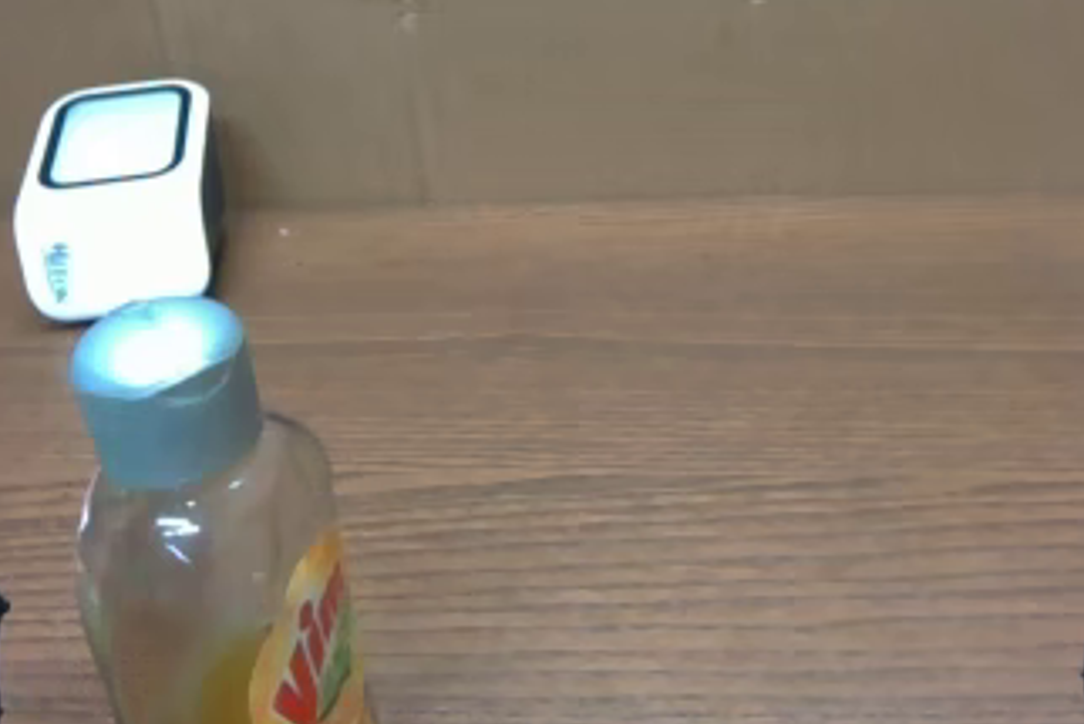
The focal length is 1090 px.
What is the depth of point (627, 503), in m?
0.396
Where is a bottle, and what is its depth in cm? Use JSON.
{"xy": [230, 607], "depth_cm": 20.4}
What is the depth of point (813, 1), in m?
0.574
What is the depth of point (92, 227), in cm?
53.0
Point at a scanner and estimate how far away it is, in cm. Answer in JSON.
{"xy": [122, 193], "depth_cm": 53.4}
